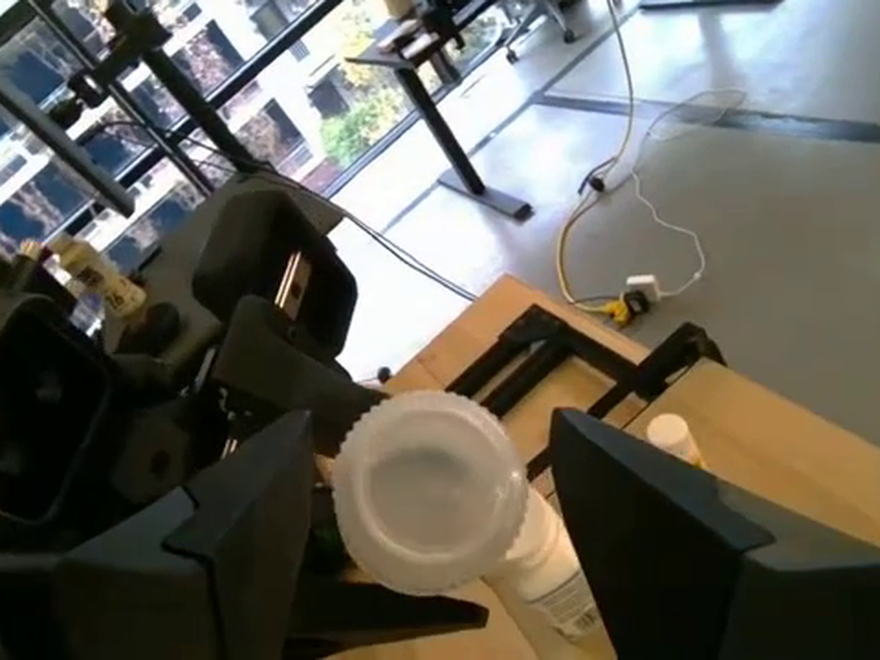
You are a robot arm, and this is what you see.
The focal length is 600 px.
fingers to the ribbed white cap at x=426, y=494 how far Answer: Looks like 0.6 in.
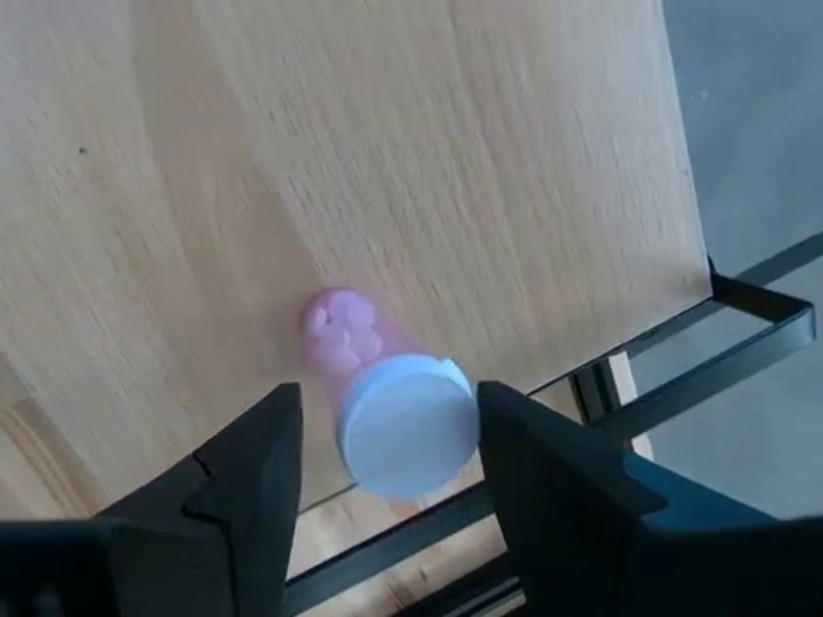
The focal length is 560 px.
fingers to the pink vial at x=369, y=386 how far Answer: Looks like 0.6 in.
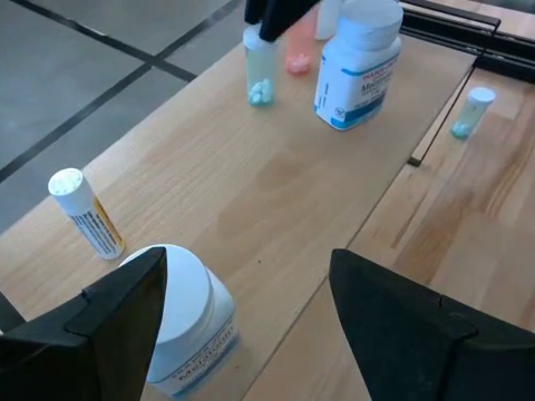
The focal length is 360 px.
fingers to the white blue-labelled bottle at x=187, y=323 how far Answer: Looks like 1.4 in.
